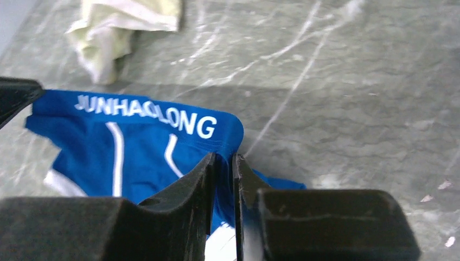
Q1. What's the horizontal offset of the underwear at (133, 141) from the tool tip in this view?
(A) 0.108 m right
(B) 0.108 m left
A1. B

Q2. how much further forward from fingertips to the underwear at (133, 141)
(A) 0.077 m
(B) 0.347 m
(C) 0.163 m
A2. A

